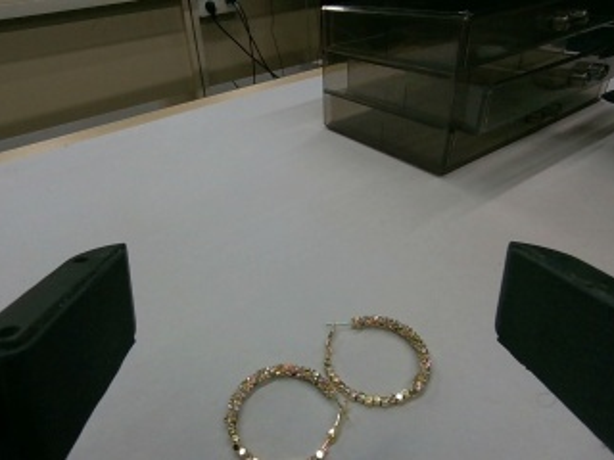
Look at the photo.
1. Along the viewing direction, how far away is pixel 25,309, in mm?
That's 63 millimeters.
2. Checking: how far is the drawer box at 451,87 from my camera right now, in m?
Looks like 0.272 meters.
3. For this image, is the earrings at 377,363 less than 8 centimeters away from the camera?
no
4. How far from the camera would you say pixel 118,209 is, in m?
It's about 0.294 meters away.
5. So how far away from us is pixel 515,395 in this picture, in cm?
Close to 16.2 centimeters.
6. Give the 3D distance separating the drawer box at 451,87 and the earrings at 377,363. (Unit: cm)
I get 18.7 centimeters.
